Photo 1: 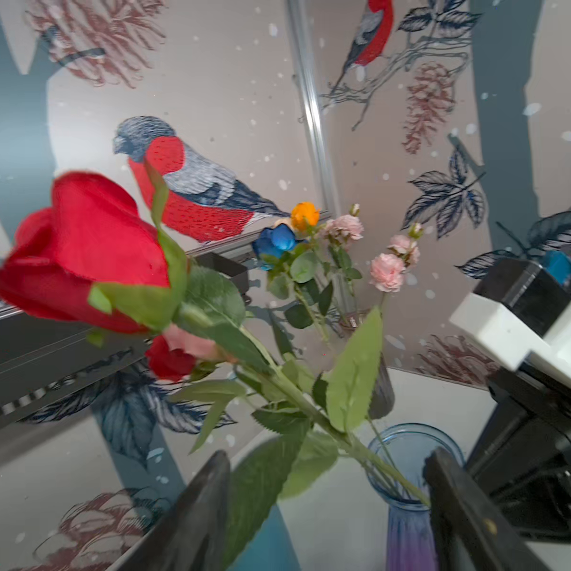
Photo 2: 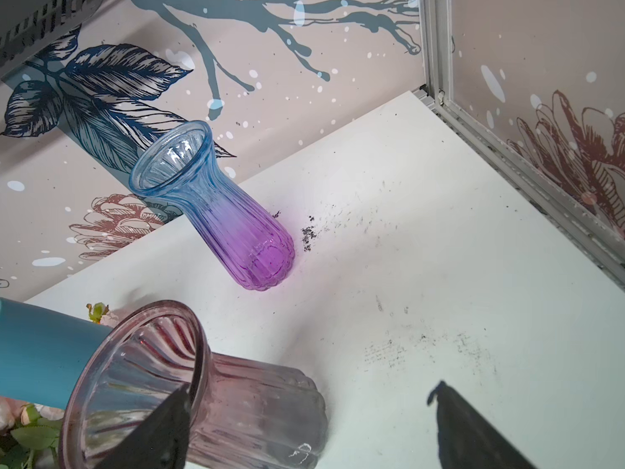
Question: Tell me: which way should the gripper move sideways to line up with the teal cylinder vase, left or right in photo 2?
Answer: left

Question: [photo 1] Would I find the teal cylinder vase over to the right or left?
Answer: right

